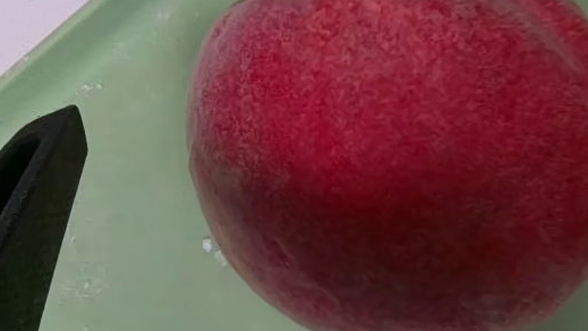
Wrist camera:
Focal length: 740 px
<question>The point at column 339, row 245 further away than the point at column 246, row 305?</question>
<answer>no</answer>
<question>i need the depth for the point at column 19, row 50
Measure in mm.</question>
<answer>approximately 191 millimetres</answer>
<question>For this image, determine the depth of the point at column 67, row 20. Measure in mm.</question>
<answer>approximately 186 millimetres</answer>
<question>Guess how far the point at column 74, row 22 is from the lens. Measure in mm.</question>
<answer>approximately 185 millimetres</answer>
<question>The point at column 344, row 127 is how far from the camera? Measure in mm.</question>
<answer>approximately 91 millimetres</answer>
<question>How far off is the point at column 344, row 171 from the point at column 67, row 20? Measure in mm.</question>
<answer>approximately 119 millimetres</answer>
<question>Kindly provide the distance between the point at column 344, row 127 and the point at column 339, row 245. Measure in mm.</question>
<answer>approximately 16 millimetres</answer>
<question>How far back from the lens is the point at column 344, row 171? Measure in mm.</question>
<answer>approximately 92 millimetres</answer>
